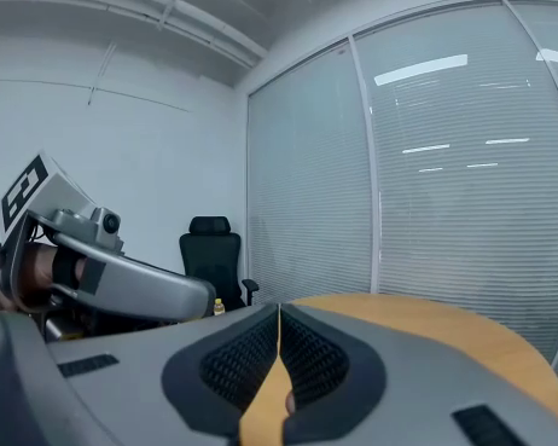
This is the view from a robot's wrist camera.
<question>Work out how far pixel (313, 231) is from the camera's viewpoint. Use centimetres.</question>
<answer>The camera is 118.0 centimetres from pixel (313, 231).</answer>
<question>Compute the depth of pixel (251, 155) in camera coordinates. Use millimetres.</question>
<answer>1583 millimetres.</answer>
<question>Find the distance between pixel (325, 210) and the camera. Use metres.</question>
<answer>1.116 metres, roughly.</answer>
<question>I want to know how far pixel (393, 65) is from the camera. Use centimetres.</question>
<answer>Depth: 74.0 centimetres.</answer>
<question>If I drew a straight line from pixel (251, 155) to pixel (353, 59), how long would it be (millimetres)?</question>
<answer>Best guess: 1108 millimetres.</answer>
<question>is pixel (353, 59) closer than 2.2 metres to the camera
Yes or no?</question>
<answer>Yes.</answer>
